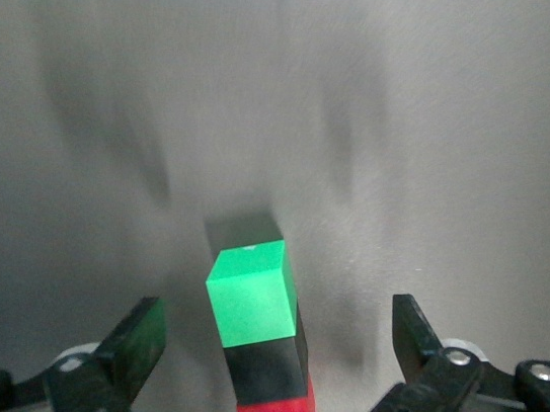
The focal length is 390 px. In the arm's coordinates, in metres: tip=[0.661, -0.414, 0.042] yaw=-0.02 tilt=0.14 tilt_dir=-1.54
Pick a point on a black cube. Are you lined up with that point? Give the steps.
Black cube: pixel (270, 373)
Where the gripper would land: (279, 321)
Error right in the image ≈ -0.005 m
Error up in the image ≈ -0.024 m
Image right, in the arm's axes = (cos(yaw), sin(yaw)) = (cos(-0.02), sin(-0.02)) = (1.000, -0.020)
Image up, in the arm's axes = (-sin(yaw), cos(yaw)) = (0.020, 1.000)
Move = error right * image right + error up * image up = -0.005 * (1.000, -0.020) + (-0.024) * (0.020, 1.000) = (-0.005, -0.024) m
New position = tip + move = (0.661, -0.414) + (-0.005, -0.024) = (0.656, -0.438) m
Distance to move = sqrt((-0.005)^2 + (-0.024)^2) = 0.025 m
Lined up (within 0.02 m)? 0.025 >= 0.02, so no
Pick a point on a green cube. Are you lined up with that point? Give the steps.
Green cube: pixel (248, 292)
Where the gripper would land: (279, 321)
Error right in the image ≈ -0.012 m
Error up in the image ≈ 0.014 m
Image right, in the arm's axes = (cos(yaw), sin(yaw)) = (cos(-0.02), sin(-0.02)) = (1.000, -0.020)
Image up, in the arm's axes = (-sin(yaw), cos(yaw)) = (0.020, 1.000)
Move = error right * image right + error up * image up = -0.012 * (1.000, -0.020) + 0.014 * (0.020, 1.000) = (-0.012, 0.014) m
New position = tip + move = (0.661, -0.414) + (-0.012, 0.014) = (0.649, -0.400) m
Distance to move = sqrt((-0.012)^2 + 0.014^2) = 0.018 m
Lined up (within 0.02 m)? 0.018 < 0.02, so yes
